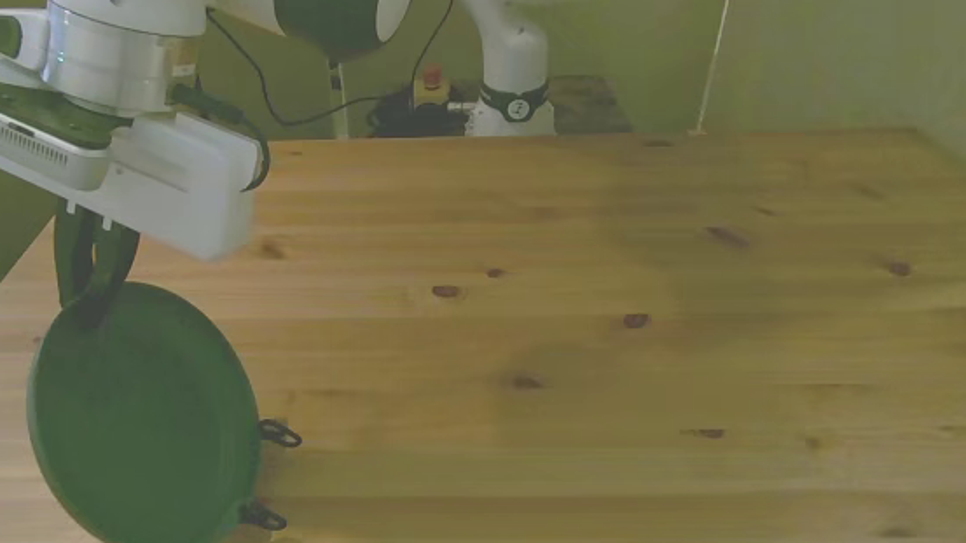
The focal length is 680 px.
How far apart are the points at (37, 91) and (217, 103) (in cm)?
11.3
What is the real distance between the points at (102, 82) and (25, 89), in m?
0.080
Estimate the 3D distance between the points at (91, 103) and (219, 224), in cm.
9.9
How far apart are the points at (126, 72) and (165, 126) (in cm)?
3.7
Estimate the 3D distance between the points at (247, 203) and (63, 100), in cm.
12.0
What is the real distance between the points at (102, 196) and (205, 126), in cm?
8.2
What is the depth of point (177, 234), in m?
0.407
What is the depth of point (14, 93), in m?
0.423
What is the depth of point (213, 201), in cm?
39.4
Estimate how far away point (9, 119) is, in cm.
42.6
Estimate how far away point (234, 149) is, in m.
0.396
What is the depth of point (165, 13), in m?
0.372
